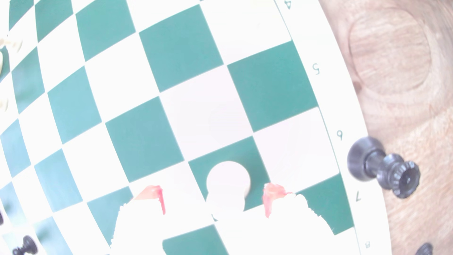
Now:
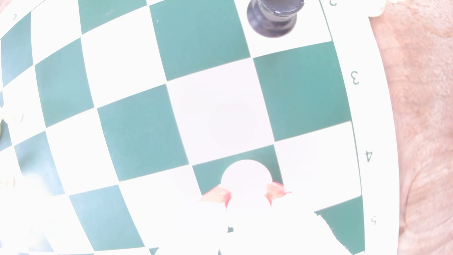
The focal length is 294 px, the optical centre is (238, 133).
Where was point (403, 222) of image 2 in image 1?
[356, 76]
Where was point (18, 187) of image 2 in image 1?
[9, 108]
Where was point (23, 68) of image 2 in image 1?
[26, 12]
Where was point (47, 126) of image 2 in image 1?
[38, 42]
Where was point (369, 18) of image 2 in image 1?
out of view
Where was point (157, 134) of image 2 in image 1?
[114, 18]
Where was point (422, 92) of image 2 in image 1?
out of view
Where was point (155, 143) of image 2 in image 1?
[112, 25]
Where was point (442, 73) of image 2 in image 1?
out of view
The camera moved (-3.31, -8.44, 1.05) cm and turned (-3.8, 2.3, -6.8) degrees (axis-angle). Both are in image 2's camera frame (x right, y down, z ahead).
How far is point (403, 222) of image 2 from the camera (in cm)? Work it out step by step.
Match in image 1: (356, 76)
Lens distortion: too large to triangulate
Estimated depth ~ 13.4 cm
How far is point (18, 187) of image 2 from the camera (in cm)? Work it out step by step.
Match in image 1: (9, 108)
Lens distortion: too large to triangulate
Estimated depth ~ 12.9 cm
